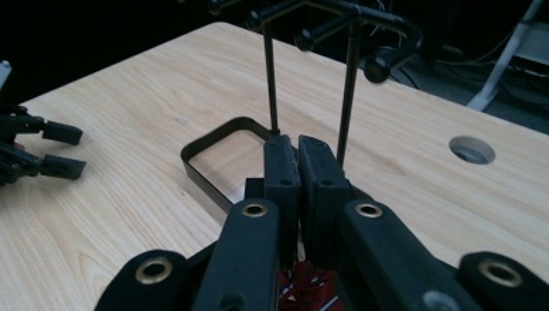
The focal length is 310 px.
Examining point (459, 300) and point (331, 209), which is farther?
point (331, 209)

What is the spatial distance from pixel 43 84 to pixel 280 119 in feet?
2.380

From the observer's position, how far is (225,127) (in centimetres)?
37.1

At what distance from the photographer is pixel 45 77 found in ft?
2.559

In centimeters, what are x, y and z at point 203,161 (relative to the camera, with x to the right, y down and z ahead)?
(-8.2, 0.7, 35.1)

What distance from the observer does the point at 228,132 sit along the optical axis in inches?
14.89

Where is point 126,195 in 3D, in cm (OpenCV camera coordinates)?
(-16.1, 4.4, 33.2)

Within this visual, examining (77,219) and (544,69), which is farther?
(544,69)

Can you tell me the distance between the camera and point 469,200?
12.48 inches

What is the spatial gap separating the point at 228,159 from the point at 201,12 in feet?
3.214

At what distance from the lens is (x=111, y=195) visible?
0.333 metres

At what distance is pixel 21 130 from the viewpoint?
1.127 ft

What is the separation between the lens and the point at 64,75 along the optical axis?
81.6 centimetres

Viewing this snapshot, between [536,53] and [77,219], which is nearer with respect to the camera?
[77,219]

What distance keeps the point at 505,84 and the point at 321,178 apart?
1.987 meters

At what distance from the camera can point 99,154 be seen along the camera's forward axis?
37.9cm

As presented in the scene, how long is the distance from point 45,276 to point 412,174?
1.224 ft

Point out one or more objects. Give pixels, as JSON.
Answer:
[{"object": "red cloth", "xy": [307, 296]}]
